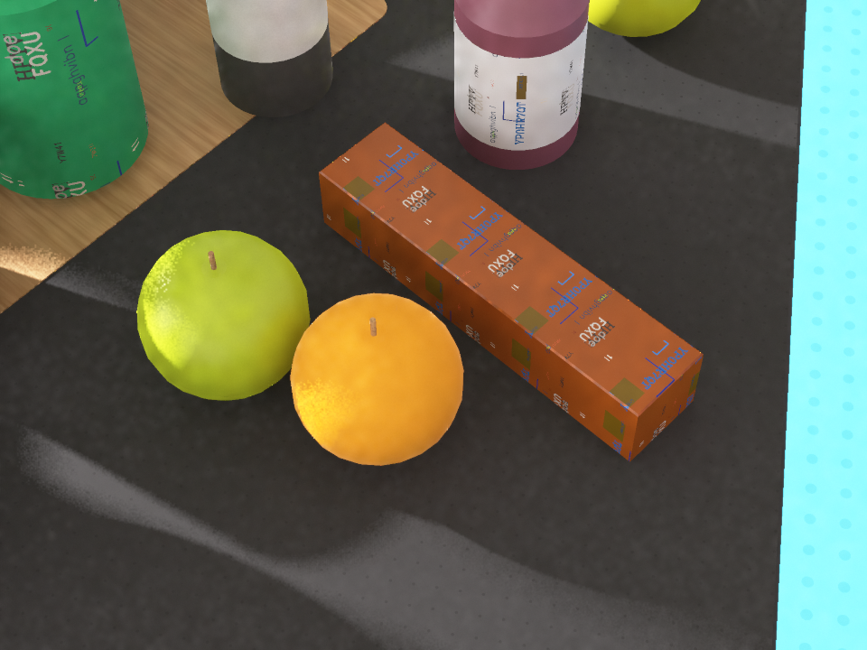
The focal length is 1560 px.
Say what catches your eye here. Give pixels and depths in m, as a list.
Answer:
- box (511, 290): 0.697 m

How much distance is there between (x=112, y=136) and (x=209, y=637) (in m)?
0.257

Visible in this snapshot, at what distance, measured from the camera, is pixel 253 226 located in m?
0.771

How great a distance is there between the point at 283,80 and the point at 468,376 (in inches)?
7.45

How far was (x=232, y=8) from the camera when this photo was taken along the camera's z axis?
29.63 inches

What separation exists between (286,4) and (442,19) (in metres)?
0.128

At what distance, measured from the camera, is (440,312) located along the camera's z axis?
0.738 metres

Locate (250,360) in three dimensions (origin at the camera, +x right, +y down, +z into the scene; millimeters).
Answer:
(-78, 15, 668)

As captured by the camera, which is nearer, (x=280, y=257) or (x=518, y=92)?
(x=280, y=257)

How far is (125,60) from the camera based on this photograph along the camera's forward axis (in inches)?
29.34

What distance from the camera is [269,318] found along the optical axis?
0.667 m

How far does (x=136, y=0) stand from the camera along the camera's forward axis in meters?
0.863

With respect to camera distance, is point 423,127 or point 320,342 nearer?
point 320,342

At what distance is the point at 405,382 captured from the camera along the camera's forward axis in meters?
0.642

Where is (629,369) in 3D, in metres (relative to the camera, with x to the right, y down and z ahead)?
(0.085, 0.019, 0.672)

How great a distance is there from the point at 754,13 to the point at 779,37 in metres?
0.022

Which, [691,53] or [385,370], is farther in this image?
[691,53]

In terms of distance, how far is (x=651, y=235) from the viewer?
764 mm
